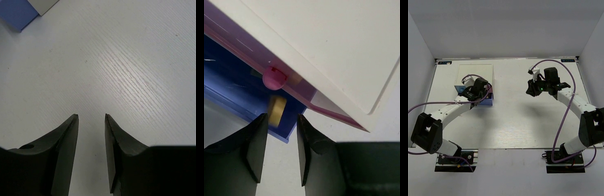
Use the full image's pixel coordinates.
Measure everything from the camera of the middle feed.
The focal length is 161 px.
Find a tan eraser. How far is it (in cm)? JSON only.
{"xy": [277, 109], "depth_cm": 15.2}
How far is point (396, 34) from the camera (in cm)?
12.5
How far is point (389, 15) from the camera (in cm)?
11.9
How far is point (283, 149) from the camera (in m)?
0.284
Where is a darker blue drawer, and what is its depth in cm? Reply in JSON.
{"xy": [213, 82], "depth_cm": 21.6}
